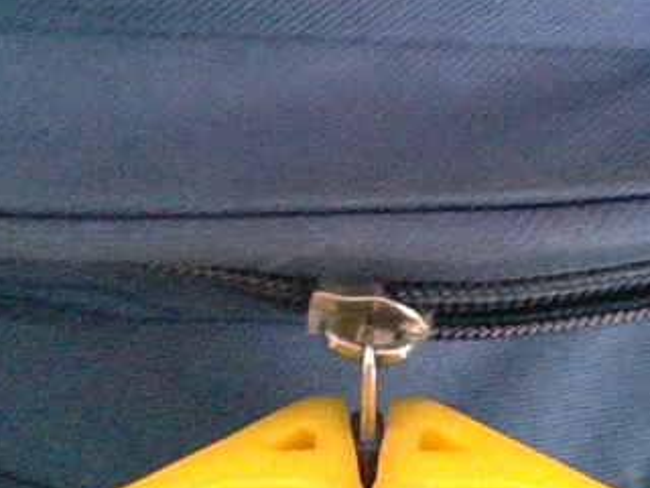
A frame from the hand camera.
**Question:** What's the depth to the spot at column 208, row 194?
**Answer:** 93 mm

**Question:** depth from camera for the spot at column 492, row 450
**Answer:** 80 mm

**Question:** Find the distance between the slider at column 368, row 318 and the camera.
**Answer:** 89 mm

**Question:** Of the spot at column 640, row 472 and the spot at column 427, row 450, which has the smaller depth?
**Answer:** the spot at column 427, row 450

**Question:** distance camera the spot at column 350, row 330
**Answer:** 89 mm

